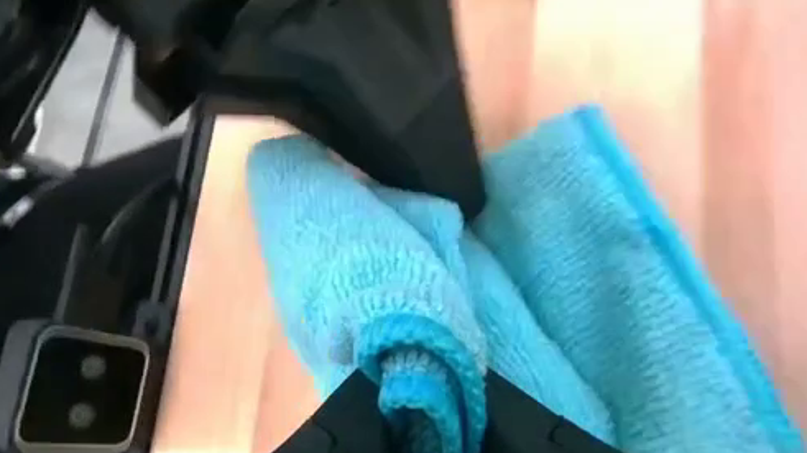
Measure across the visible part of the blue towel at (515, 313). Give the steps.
True size ≈ 8.4 cm
Opposite edges: (313, 372), (695, 262)
Size in the image = sqrt((695 - 313)^2 + (372 - 262)^2) = 398 px
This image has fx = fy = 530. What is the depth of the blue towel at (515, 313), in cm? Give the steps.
Distance from the camera = focal length * true size / size in the image = 530 * 8.4 / 398 = 11.2 cm
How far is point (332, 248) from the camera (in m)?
0.11
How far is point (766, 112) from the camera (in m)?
0.13
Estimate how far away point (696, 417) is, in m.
0.10
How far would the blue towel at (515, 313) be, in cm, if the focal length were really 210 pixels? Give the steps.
Distance from the camera = focal length * true size / size in the image = 210 * 8.4 / 398 = 4.4 cm
